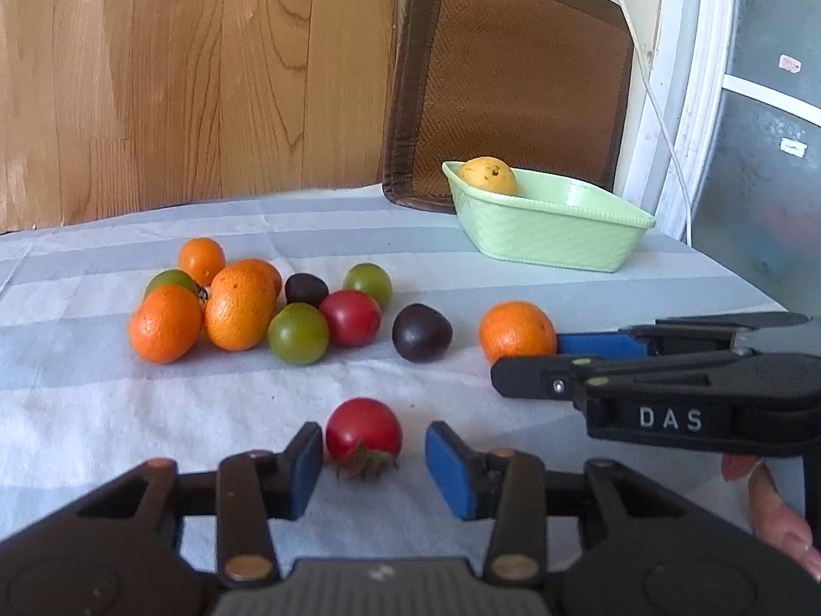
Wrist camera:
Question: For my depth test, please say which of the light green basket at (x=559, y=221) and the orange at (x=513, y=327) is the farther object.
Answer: the light green basket

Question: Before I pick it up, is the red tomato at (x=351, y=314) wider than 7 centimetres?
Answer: no

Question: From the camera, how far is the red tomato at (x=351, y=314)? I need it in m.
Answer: around 0.217 metres

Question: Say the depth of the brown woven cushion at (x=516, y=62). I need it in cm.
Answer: around 46.0 centimetres

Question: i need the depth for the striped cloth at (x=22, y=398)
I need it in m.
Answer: around 0.165 metres

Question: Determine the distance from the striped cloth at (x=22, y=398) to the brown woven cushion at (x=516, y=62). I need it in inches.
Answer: around 22.4 inches

